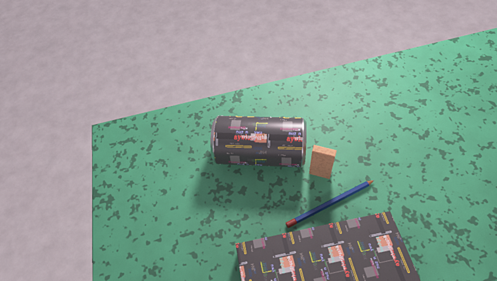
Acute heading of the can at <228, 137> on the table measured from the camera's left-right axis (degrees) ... 5
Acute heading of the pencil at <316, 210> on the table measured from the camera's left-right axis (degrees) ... 26
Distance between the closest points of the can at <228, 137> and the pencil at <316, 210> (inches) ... 2.1
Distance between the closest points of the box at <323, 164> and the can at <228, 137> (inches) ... 0.3
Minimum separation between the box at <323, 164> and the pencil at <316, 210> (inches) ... 1.0
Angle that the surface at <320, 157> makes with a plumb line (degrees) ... 0
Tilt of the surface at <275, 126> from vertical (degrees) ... 87
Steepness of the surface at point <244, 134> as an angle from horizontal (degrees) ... 18
